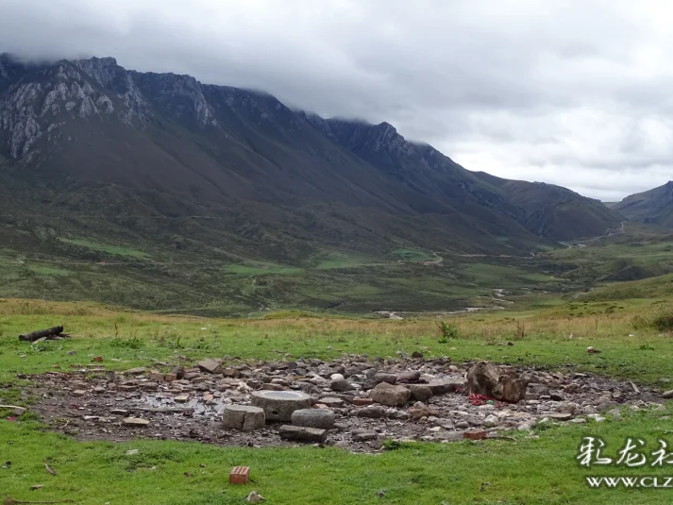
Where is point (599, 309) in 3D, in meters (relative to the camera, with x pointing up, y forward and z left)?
(-6.88, 69.66, -31.90)

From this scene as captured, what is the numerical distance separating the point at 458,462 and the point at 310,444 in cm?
414

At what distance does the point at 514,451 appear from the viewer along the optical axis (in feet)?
41.9

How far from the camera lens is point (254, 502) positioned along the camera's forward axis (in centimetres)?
1063

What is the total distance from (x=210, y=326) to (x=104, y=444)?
1207 inches

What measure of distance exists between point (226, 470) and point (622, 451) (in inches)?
330

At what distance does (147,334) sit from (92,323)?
797cm

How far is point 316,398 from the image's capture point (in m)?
18.7

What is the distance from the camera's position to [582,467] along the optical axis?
11588 mm

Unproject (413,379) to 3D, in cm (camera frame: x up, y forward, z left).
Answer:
(-464, 2109, -282)

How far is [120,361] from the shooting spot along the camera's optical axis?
2464 cm

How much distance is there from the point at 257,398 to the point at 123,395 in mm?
5132

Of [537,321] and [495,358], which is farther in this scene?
[537,321]

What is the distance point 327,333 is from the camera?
3740cm

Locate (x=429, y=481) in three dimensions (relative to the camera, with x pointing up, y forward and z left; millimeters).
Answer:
(-4452, 11243, -1815)

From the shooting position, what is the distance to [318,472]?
12122mm

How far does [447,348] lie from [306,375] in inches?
365

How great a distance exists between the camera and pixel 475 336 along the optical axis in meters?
34.9

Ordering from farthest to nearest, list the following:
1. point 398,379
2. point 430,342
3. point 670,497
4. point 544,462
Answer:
1. point 430,342
2. point 398,379
3. point 544,462
4. point 670,497

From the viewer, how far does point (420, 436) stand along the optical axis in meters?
15.0

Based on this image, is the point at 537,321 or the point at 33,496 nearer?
the point at 33,496

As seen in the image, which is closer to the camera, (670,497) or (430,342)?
(670,497)

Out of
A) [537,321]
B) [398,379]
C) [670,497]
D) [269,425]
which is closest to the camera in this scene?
[670,497]
